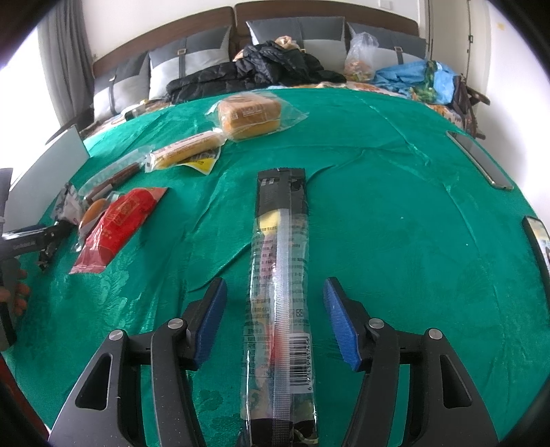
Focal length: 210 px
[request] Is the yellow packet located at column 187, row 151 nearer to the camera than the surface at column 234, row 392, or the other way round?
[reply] The closer one is the surface at column 234, row 392.
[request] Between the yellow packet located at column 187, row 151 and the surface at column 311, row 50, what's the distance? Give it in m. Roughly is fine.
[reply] roughly 1.16 m
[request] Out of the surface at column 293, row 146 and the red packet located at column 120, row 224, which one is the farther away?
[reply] the surface at column 293, row 146
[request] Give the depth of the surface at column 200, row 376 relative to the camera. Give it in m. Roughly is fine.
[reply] Roughly 0.09 m.
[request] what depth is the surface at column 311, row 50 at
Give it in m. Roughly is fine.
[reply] Estimated at 0.87 m.
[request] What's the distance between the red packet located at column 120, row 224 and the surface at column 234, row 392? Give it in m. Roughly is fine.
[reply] About 0.14 m.
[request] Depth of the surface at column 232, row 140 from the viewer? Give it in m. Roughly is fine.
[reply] Depth: 0.25 m.
